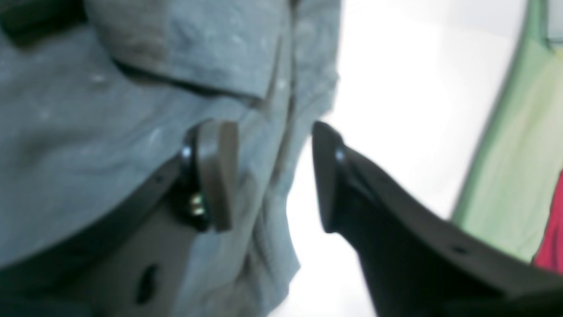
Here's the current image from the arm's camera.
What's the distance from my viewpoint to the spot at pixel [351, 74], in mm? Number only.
205
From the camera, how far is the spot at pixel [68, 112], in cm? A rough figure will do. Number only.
13
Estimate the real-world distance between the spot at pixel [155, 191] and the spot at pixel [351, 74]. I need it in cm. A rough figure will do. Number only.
17
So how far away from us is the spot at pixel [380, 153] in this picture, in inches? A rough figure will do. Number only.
9
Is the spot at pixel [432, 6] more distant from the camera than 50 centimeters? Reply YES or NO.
NO
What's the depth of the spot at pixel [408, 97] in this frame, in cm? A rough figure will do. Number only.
23
